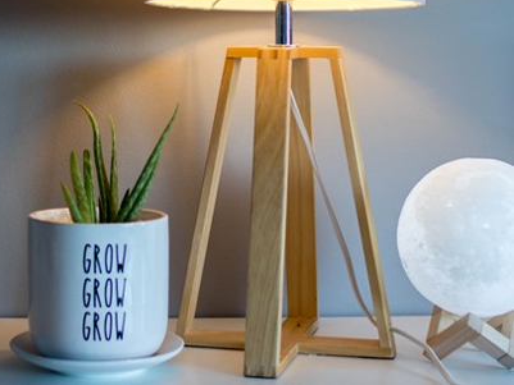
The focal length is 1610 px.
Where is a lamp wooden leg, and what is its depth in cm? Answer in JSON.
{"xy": [267, 218], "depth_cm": 132.0}
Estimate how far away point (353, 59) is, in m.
1.536
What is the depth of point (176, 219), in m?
1.534
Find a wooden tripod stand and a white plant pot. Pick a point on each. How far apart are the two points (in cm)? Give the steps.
Wooden tripod stand: pixel (282, 220), depth ≈ 131.6 cm
White plant pot: pixel (98, 285), depth ≈ 128.2 cm
Offset across the image ≈ 15.7 cm
Depth offset = 131.6 − 128.2 = 3.4 cm
Total distance = √(offset across the image² + depth offset²) = √(15.7² + 3.4²) = 16.1 cm
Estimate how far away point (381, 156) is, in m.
1.543
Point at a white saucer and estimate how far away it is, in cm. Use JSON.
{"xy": [95, 366], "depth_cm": 127.8}
